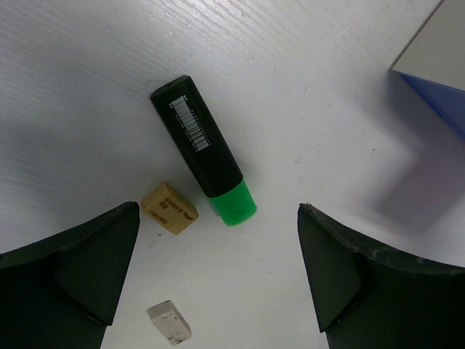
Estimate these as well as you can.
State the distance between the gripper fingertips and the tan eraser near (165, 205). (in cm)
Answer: 4.5 cm from the fingertips.
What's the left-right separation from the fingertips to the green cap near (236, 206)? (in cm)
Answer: I'd say 1.1 cm to the right.
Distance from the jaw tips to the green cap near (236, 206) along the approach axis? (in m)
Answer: 0.025 m forward.
